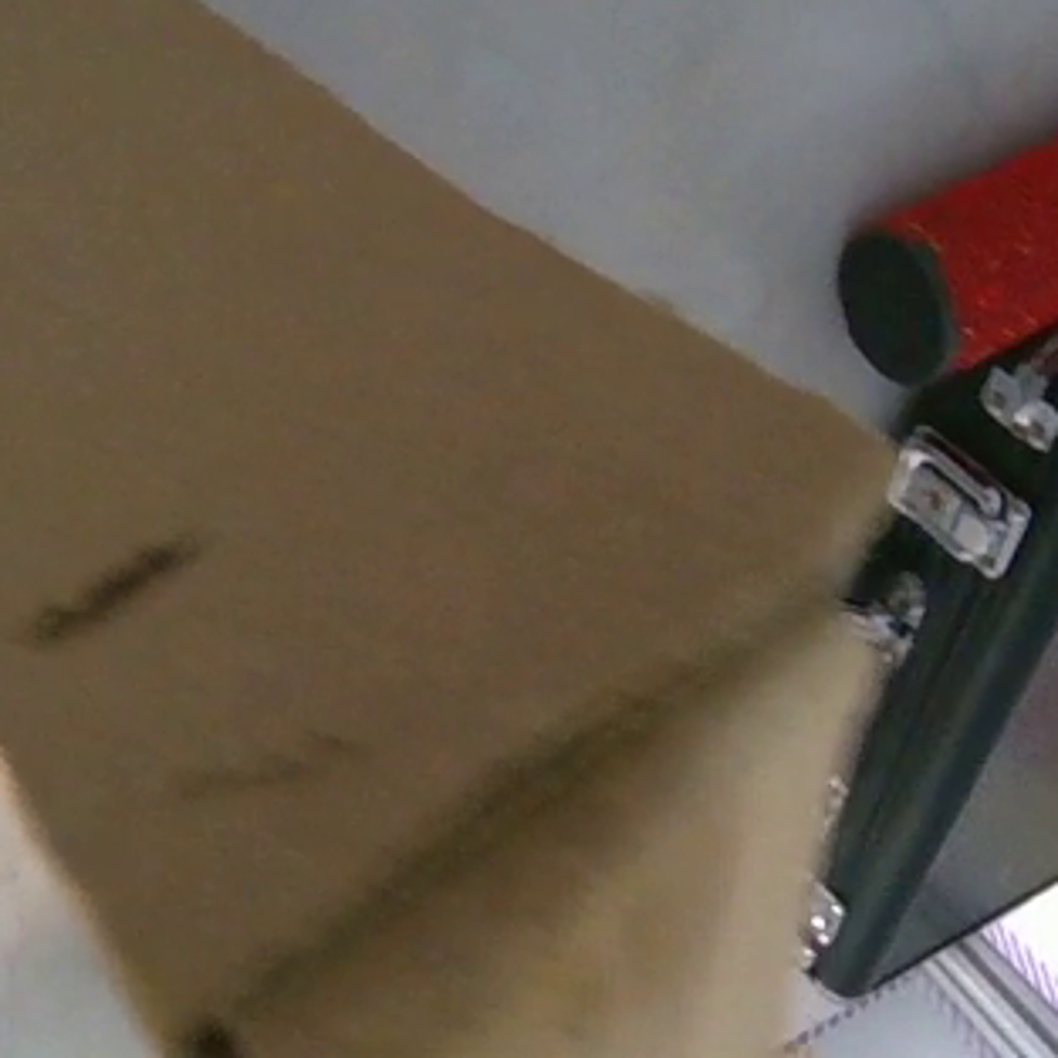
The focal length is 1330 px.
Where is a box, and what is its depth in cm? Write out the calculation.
Position in the image: (201, 532)
Edge pixels: (13, 785), (749, 363)
Apparent span = √((749 − 13)² + (785 − 363)²) = 848 px
Physical span ≈ 5.6 cm
Depth = focal length × physical span / apparent span = 1330 × 5.6 / 848 = 8.8 cm
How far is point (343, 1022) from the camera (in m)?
0.075
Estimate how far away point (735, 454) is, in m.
0.086
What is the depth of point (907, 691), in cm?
40.7
